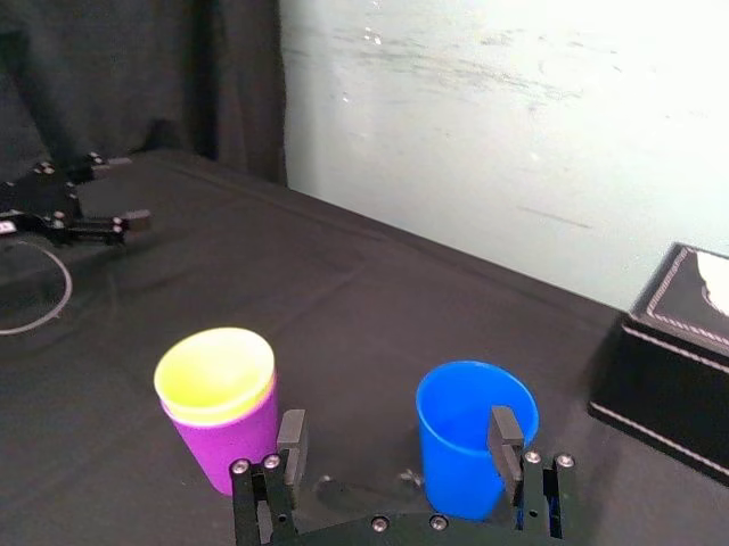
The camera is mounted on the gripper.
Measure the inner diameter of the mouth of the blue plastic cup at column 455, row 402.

Roughly 59 mm.

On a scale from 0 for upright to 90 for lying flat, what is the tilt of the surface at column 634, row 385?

Roughly 1°.

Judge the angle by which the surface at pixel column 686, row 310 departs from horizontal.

Roughly 0°.

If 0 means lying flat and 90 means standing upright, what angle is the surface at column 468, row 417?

Roughly 86°.

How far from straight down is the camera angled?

Roughly 57°.

